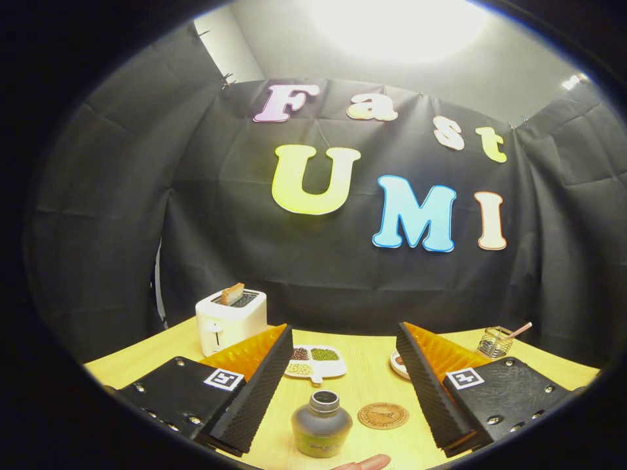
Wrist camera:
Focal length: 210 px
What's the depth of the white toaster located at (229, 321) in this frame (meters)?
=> About 0.347 meters.
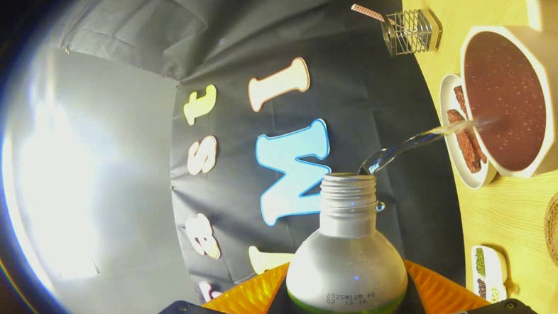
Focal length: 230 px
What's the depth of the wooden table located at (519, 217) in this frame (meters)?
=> About 0.137 meters.
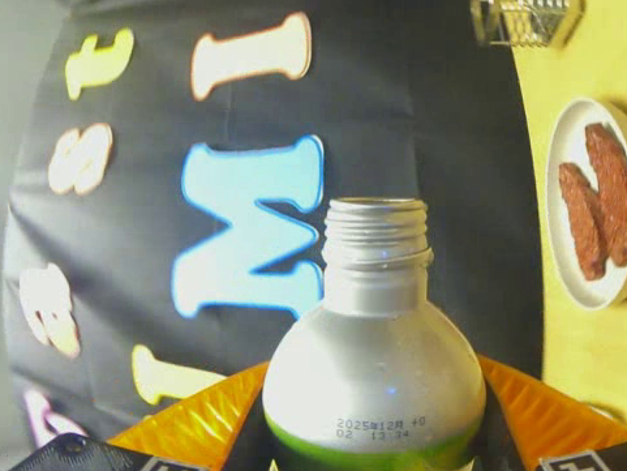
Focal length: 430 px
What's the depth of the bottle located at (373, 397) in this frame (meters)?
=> About 0.095 meters.
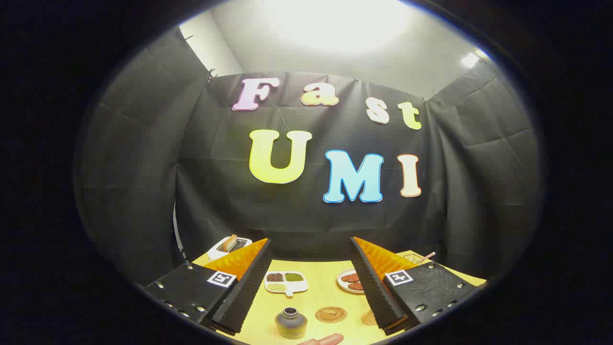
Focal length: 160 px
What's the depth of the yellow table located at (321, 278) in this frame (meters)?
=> About 0.462 meters.
